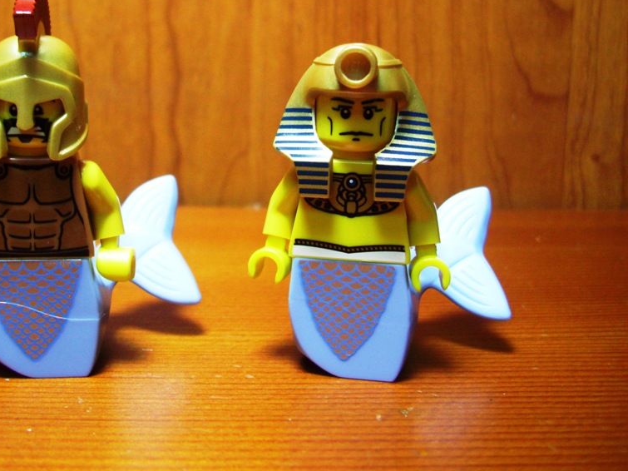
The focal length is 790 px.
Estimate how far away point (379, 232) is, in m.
0.099
